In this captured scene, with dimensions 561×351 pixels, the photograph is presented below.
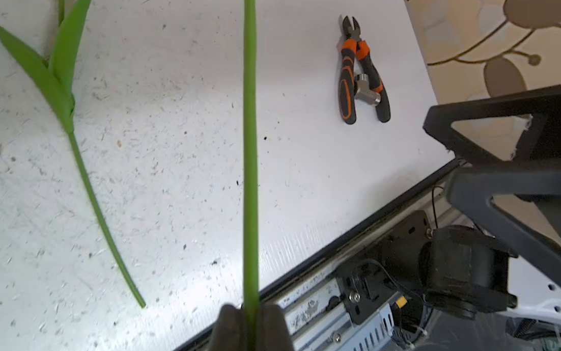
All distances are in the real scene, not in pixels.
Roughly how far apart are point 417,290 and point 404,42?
1.227 ft

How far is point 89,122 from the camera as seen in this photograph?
305 mm

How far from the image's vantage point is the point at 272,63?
428 millimetres

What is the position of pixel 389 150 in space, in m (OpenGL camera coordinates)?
(0.165, 0.040, -0.542)

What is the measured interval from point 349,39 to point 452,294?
1.074 ft

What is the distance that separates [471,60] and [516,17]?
3.67 inches

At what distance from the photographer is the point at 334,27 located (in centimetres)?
49.7

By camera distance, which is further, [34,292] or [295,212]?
[295,212]

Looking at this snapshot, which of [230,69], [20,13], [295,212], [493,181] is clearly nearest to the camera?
[493,181]

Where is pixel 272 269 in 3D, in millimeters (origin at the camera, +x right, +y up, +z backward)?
(-11, -99, -410)

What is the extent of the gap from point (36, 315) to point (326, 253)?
1.029ft

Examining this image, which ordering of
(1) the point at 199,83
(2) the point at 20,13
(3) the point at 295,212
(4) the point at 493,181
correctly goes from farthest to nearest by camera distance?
(3) the point at 295,212 > (1) the point at 199,83 > (2) the point at 20,13 > (4) the point at 493,181

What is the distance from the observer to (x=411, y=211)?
21.65 inches

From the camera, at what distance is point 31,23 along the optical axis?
279 millimetres

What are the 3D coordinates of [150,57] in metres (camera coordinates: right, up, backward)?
(-0.139, 0.118, -0.339)

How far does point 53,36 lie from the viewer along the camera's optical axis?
0.949 ft

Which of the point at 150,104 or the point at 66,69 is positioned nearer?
the point at 66,69

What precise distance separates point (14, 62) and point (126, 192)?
14.6 centimetres

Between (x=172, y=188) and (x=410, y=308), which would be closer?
(x=172, y=188)

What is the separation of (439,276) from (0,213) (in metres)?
0.425

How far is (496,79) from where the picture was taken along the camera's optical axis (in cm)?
62.9

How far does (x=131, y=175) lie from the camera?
32.5cm

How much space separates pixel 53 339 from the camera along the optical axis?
0.286 metres
